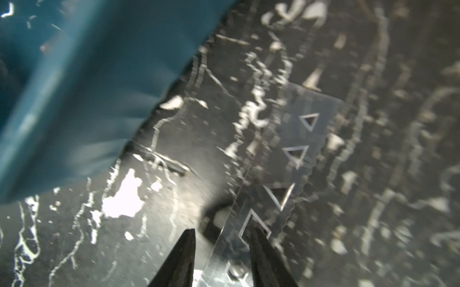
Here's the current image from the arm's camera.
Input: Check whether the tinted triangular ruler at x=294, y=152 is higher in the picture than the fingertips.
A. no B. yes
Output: B
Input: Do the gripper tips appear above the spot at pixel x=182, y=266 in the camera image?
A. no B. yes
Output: B
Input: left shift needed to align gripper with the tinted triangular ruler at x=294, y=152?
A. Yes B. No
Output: B
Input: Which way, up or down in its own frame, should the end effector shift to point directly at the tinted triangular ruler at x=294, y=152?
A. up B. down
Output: A
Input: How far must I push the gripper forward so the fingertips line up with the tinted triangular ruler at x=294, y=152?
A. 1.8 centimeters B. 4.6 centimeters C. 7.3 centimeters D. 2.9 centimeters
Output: A
